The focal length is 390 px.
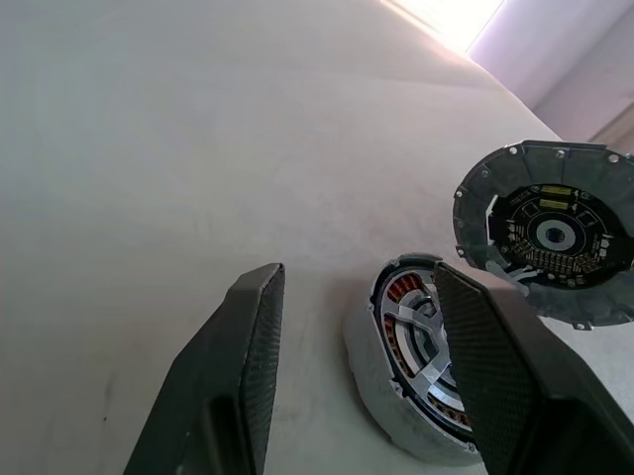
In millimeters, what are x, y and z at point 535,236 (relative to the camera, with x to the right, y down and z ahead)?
(90, -2, 162)

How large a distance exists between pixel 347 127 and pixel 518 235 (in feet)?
0.57

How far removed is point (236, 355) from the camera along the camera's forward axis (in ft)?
0.21

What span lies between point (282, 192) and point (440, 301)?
0.429 ft

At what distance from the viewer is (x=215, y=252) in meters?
0.17

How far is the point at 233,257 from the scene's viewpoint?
0.561 ft

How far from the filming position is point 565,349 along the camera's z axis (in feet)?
0.21

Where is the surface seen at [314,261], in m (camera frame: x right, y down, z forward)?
(-0.002, 0.010, 0.193)

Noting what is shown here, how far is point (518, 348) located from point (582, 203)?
0.11m

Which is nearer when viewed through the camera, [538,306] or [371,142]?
[538,306]

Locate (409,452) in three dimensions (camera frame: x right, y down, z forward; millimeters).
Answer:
(34, 79, 144)

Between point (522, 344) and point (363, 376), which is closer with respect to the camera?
point (522, 344)

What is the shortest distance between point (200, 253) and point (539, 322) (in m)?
0.13

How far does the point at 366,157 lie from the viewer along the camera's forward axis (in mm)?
286

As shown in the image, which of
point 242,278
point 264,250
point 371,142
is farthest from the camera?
point 371,142

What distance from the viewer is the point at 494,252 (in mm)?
172

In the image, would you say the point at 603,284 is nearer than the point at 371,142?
Yes

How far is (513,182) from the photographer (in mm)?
161

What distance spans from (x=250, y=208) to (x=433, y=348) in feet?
0.35

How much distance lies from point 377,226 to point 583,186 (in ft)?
0.37

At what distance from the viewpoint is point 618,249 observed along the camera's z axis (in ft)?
0.47

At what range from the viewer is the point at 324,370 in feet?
0.50

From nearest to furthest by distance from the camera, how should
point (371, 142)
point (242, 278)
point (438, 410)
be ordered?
point (242, 278)
point (438, 410)
point (371, 142)
